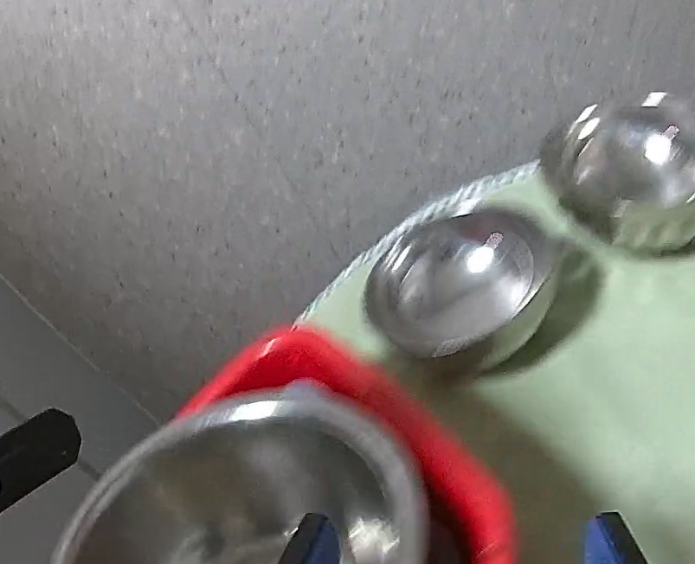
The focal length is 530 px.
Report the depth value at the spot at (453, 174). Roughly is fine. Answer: 52 in
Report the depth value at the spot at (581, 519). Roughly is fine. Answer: 9 in
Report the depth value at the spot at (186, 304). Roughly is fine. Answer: 56 in
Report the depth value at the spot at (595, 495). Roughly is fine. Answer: 9 in
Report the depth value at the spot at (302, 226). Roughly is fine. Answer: 53 in
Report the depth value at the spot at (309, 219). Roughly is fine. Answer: 52 in
